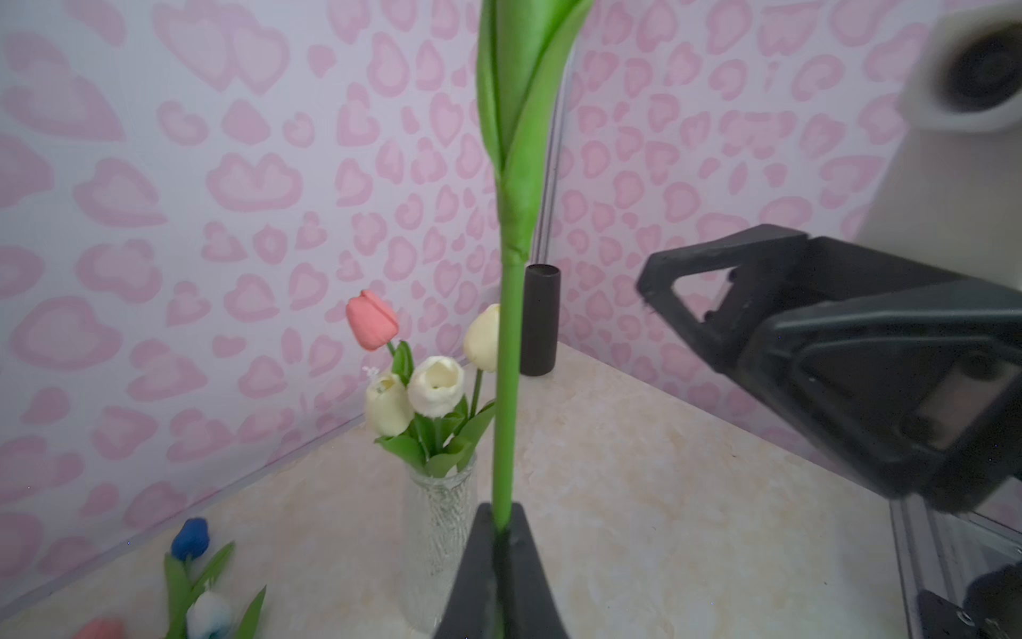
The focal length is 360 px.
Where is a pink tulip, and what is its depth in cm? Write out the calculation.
Position in the image: (373, 327)
Opposite edges: (353, 332), (389, 307)
Size in the image = sqrt((389 - 353)^2 + (332 - 307)^2) = 44 px
Physical size ≈ 3.5 cm
Depth = focal length * physical size / size in the image = 360 * 3.5 / 44 = 28.6 cm
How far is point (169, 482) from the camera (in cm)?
45.8
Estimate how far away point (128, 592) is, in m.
0.38
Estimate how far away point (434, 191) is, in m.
0.64
